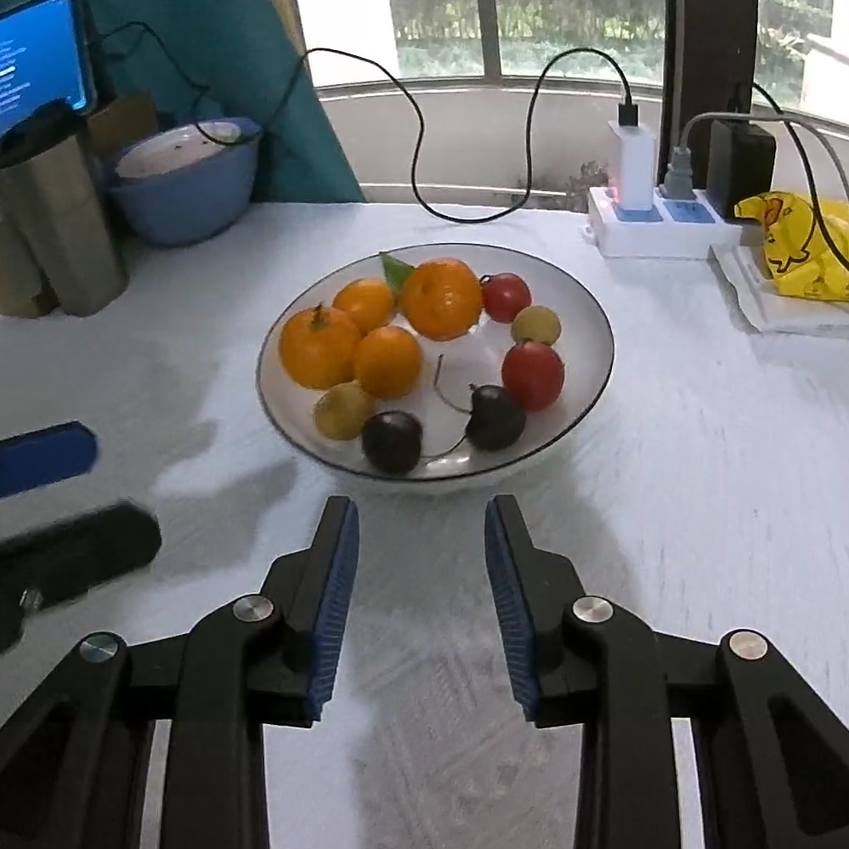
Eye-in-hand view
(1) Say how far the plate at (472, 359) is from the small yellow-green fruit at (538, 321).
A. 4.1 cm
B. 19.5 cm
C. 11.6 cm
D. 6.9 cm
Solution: A. 4.1 cm
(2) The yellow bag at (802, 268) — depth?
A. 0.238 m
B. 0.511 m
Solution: A. 0.238 m
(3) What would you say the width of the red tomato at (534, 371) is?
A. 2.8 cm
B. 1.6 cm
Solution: A. 2.8 cm
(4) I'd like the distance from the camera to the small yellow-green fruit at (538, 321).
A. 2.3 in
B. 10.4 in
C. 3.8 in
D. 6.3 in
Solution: B. 10.4 in
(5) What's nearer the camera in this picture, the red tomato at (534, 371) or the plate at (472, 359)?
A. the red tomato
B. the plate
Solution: A. the red tomato
